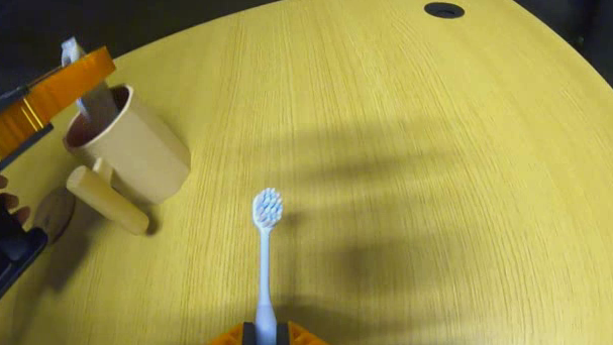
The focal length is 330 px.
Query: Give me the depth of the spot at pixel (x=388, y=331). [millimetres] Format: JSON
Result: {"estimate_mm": 173}
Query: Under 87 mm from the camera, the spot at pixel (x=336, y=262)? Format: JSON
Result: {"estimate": false}
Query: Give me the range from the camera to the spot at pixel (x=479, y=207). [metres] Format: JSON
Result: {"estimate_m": 0.206}
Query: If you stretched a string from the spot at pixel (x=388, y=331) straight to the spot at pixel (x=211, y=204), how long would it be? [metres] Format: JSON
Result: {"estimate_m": 0.178}
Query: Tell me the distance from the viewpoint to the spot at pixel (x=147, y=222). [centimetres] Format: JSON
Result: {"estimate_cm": 24.3}
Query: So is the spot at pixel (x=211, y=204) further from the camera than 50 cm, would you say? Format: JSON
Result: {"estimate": false}
